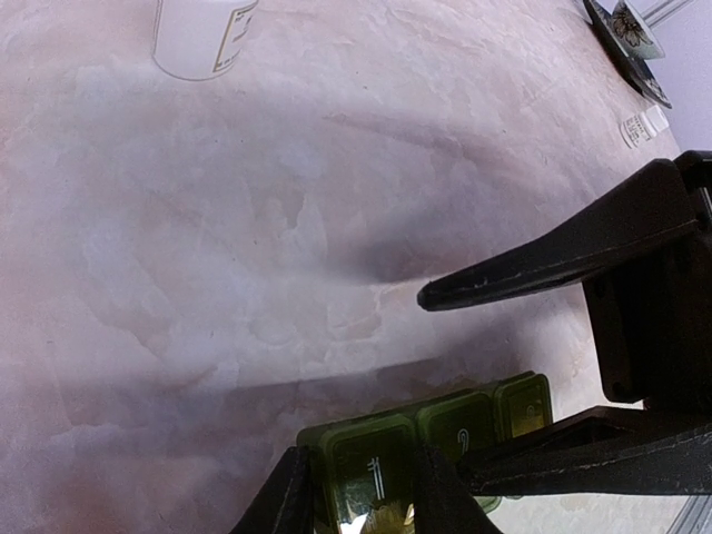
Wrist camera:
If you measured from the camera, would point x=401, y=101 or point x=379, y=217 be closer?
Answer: Point x=379, y=217
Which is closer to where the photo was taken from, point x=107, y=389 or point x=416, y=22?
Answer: Point x=107, y=389
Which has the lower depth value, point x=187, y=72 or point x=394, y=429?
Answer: Point x=394, y=429
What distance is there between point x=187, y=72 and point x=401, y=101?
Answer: Approx. 3.7 inches
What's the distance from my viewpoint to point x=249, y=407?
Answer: Approx. 4.1 inches
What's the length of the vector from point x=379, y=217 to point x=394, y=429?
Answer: Approx. 3.0 inches
